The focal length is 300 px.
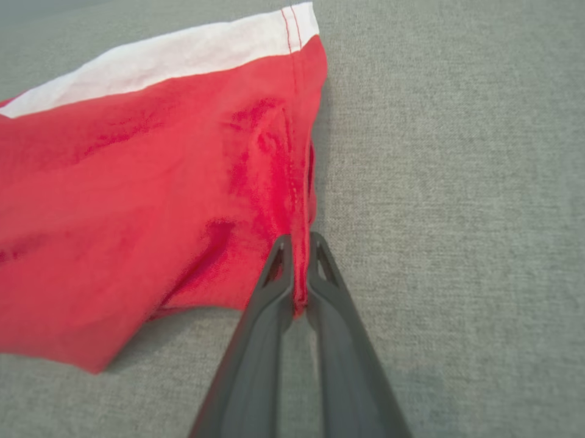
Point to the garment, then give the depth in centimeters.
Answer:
[80, 200], 13.7 centimeters

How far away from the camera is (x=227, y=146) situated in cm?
12.9

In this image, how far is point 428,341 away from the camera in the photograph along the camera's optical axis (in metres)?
0.101

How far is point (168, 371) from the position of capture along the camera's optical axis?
4.28 inches

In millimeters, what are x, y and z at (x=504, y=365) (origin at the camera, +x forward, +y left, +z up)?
(96, -68, -47)

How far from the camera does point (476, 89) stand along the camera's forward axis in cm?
14.4

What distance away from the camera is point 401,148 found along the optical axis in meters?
0.134

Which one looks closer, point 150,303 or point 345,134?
point 150,303

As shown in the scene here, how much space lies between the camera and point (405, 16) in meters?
0.179

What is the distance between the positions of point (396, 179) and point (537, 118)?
2.82 inches

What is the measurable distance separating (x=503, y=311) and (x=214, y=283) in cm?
10.2

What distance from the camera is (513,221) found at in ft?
0.374

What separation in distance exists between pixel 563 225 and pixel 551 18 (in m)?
0.135

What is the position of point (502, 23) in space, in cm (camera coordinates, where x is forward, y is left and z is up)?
(16.5, -11.9, 11.1)

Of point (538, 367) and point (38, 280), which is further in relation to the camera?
point (38, 280)

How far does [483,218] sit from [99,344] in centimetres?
15.5

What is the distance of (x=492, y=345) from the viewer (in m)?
0.098

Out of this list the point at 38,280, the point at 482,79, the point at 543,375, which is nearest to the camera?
the point at 543,375
